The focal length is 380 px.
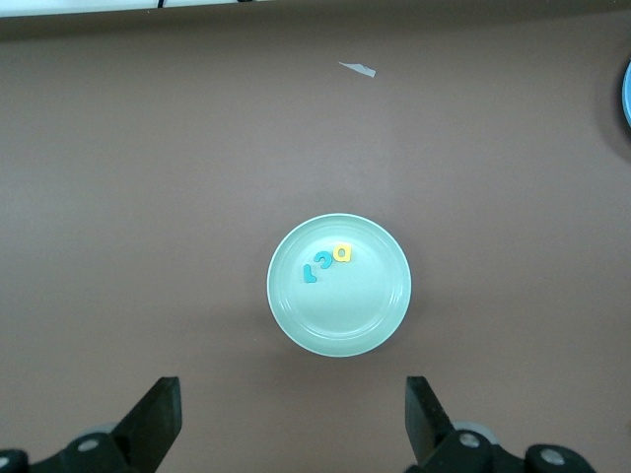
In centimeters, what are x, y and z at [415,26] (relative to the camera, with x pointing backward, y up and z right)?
(-54.3, 30.8, 13.9)

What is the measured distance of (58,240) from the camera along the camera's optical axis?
56.1 cm

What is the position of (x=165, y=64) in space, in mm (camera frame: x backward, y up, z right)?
(-554, 258, -224)

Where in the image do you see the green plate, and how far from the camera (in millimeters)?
(370, 316), 539 millimeters

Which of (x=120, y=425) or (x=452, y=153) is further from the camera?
(x=452, y=153)

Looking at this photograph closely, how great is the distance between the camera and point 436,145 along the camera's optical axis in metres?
0.54

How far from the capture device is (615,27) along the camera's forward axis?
534mm

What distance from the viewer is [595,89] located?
1.757 ft

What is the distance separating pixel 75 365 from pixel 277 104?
0.48 metres

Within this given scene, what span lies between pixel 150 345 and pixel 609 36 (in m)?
0.79

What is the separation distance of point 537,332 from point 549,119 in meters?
0.30

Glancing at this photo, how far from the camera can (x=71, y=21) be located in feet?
1.83

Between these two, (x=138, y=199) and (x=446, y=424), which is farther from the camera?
(x=138, y=199)

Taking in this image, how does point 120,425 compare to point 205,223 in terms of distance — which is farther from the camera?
point 205,223

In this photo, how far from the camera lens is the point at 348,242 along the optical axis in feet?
1.77

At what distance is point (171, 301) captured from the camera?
0.56m

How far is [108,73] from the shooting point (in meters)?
0.56

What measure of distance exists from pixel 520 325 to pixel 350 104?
0.40 meters
